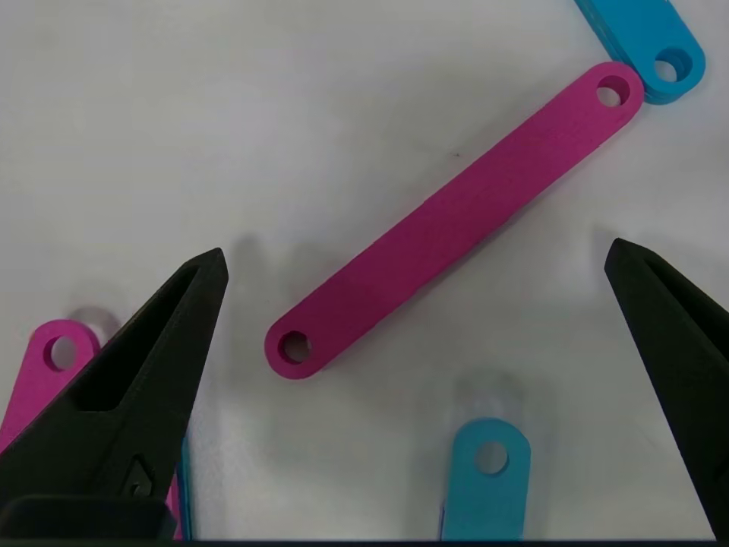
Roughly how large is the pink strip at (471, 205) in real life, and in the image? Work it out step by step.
True span ≈ 12.8 cm
Edge pixels: (271, 366), (636, 74)
Span in pixels = sqrt((636 - 271)^2 + (366 - 74)^2) = 467 px
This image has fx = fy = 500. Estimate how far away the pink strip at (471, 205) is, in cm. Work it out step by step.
Depth = focal length * true span / span in pixels = 500 * 12.8 / 467 = 13.7 cm
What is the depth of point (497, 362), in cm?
13.9
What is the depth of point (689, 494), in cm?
13.3
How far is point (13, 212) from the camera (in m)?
0.150
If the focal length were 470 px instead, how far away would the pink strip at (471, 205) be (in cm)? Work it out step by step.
Depth = focal length * true span / span in pixels = 470 * 12.8 / 467 = 12.9 cm
